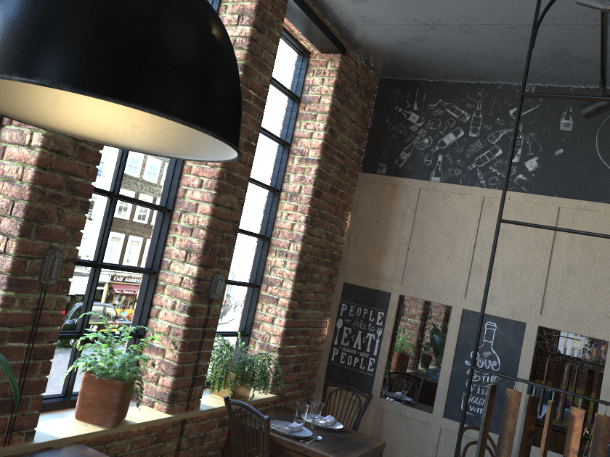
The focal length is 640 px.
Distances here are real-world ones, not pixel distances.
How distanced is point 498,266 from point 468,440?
1.20m

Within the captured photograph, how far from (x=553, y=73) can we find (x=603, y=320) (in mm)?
1649

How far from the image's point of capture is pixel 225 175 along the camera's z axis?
3370mm

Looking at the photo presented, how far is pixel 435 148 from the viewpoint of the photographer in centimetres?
499

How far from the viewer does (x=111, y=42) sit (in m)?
0.86

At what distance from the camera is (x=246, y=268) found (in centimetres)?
436

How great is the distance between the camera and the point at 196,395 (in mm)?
3471

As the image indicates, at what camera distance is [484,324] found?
15.3 ft

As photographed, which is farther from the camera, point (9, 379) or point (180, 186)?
point (180, 186)

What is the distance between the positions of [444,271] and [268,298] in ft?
4.33

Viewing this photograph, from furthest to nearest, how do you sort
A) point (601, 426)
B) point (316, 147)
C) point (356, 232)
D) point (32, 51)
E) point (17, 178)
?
point (356, 232) → point (316, 147) → point (601, 426) → point (17, 178) → point (32, 51)

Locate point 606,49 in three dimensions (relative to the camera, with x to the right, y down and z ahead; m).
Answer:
(1.60, -0.96, 3.60)

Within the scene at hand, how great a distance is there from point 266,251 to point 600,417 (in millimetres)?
2318

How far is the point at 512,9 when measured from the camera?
3644 mm

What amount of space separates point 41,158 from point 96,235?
2.63 feet

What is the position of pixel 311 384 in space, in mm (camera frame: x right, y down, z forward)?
(42, 1185, 4978)

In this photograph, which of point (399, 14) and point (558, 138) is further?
point (558, 138)

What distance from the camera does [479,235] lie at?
477 centimetres

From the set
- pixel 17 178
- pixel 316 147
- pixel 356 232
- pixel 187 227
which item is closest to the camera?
pixel 17 178

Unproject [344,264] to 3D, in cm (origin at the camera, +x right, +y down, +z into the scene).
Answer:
(30, 28, 512)

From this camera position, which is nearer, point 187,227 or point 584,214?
point 187,227

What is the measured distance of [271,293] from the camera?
175 inches

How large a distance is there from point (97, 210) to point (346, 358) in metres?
2.68
